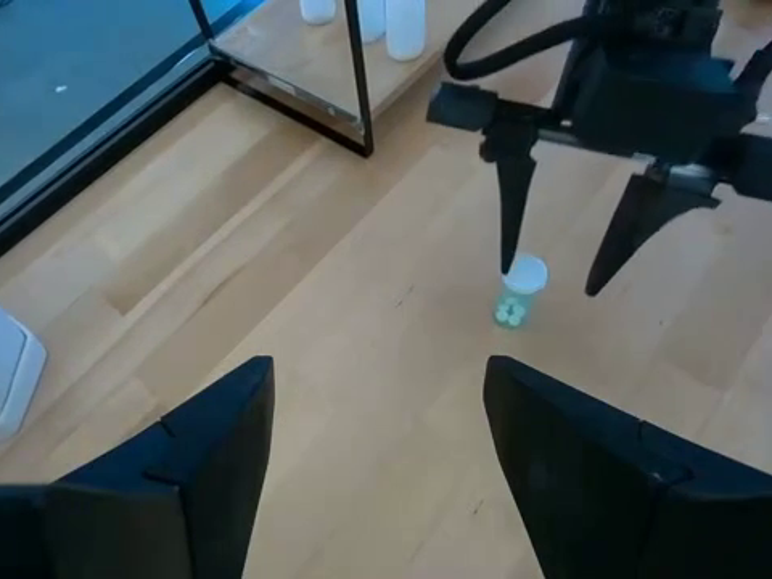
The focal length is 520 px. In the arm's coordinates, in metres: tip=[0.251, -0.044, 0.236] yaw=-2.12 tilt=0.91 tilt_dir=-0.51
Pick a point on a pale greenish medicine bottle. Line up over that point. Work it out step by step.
Pale greenish medicine bottle: pixel (526, 275)
Going straight down, the gripper lands at: (370, 538)
Error right in the picture ≈ 0.104 m
Error up in the picture ≈ 0.140 m
Picture right, in the arm's axes = (cos(yaw), sin(yaw)) = (cos(-2.12), sin(-2.12)) = (-0.522, -0.853)
Picture up, in the arm's axes = (-sin(yaw), cos(yaw)) = (0.853, -0.522)
Move = error right × picture right + error up × picture up = 0.104 × (-0.522, -0.853) + 0.140 × (0.853, -0.522) = (0.065, -0.162) m
Goal = tip + move = (0.251, -0.044) + (0.065, -0.162) = (0.316, -0.206) m
Length of the move = √(0.065² + (-0.162)²) = 0.175 m
Already lined up (within 0.02 m)? 0.175 ≥ 0.02, so no
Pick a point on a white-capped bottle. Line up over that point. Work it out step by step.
White-capped bottle: pixel (406, 32)
Going straight down, the gripper lands at: (370, 538)
Error right in the picture ≈ 0.048 m
Error up in the picture ≈ 0.383 m
Picture right, in the arm's axes = (cos(yaw), sin(yaw)) = (cos(-2.12), sin(-2.12)) = (-0.522, -0.853)
Picture up, in the arm's axes = (-sin(yaw), cos(yaw)) = (0.853, -0.522)
Move = error right × picture right + error up × picture up = 0.048 × (-0.522, -0.853) + 0.383 × (0.853, -0.522) = (0.302, -0.241) m
Goal = tip + move = (0.251, -0.044) + (0.302, -0.241) = (0.553, -0.285) m
Length of the move = √(0.302² + (-0.241)²) = 0.386 m
Already lined up (within 0.02 m)? 0.386 ≥ 0.02, so no
